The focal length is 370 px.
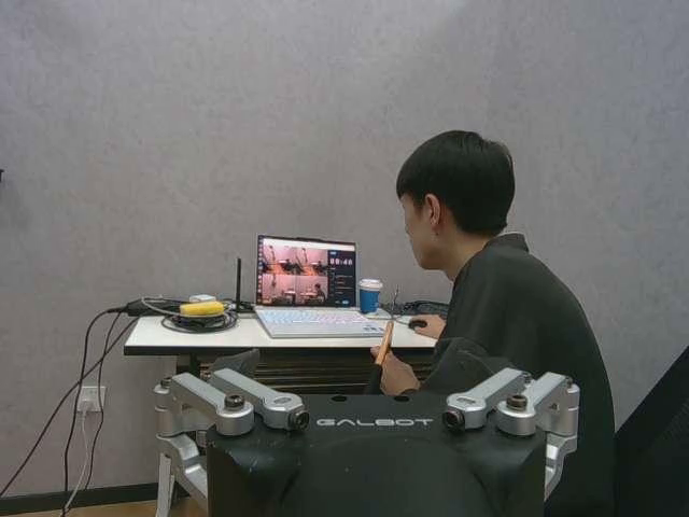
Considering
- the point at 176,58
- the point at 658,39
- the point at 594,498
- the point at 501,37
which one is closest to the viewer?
the point at 594,498

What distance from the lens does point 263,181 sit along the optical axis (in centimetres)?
125.3

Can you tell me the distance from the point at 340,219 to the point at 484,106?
75.3 cm

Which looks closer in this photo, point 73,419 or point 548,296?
point 548,296

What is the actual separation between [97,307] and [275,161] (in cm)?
72.5

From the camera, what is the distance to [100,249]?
1.133 m

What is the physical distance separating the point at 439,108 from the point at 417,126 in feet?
0.400

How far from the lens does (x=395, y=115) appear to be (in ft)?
4.512

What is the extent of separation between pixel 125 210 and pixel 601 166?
1412 mm

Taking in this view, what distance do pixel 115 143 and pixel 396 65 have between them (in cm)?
98.2

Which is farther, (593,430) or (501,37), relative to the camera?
(501,37)

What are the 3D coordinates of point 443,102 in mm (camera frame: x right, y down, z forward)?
(381, -540, 1430)

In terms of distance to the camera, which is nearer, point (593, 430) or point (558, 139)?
point (593, 430)

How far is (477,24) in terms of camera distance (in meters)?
1.446

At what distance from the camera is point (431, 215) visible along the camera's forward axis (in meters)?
0.654

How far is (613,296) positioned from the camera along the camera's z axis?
3.259ft

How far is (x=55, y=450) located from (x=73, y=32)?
1264mm

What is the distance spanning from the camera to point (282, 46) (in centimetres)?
123.3

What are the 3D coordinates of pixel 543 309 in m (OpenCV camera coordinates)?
(0.277, 0.093, 0.515)

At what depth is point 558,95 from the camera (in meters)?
1.198

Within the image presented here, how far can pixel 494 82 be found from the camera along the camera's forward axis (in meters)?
1.468

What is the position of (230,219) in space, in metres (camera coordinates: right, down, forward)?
(-0.374, -0.080, 1.233)

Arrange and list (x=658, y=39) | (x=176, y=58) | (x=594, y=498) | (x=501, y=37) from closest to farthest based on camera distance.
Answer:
(x=594, y=498)
(x=658, y=39)
(x=176, y=58)
(x=501, y=37)
